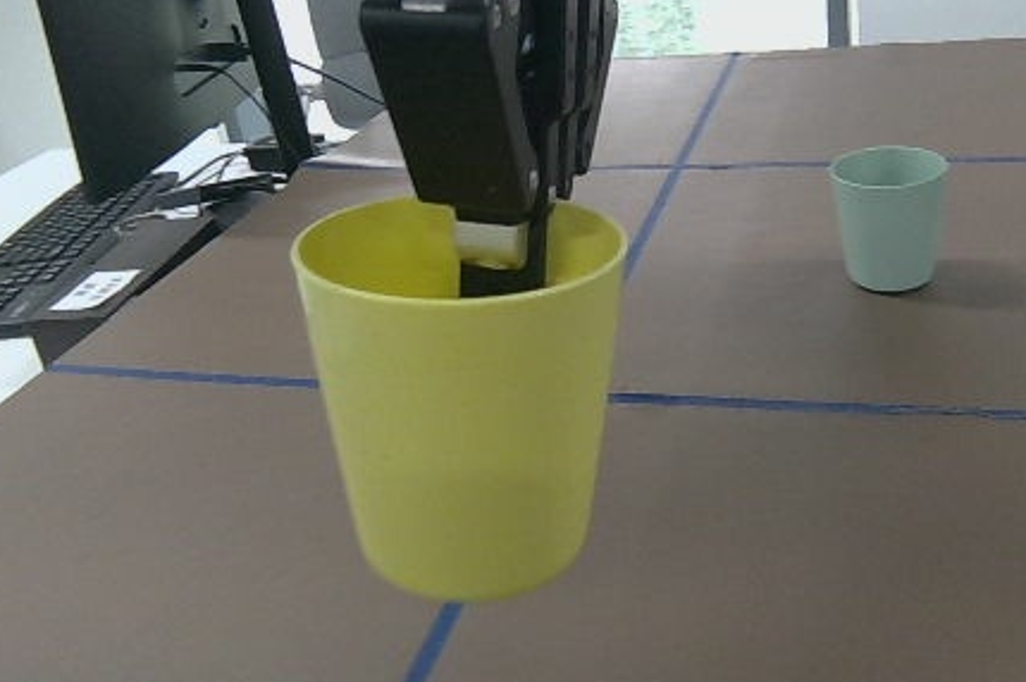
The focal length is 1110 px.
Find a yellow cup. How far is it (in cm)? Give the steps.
Location: (466, 404)
Edges: (325, 396), (604, 404)
Span in the image = √((604 - 325)² + (404 - 396)²) = 279 px
True span ≈ 6.8 cm
Distance = focal length · true span / span in the image = 1110 · 6.8 / 279 = 27.1 cm
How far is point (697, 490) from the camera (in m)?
0.593
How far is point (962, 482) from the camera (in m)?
0.571
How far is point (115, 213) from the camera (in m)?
1.341
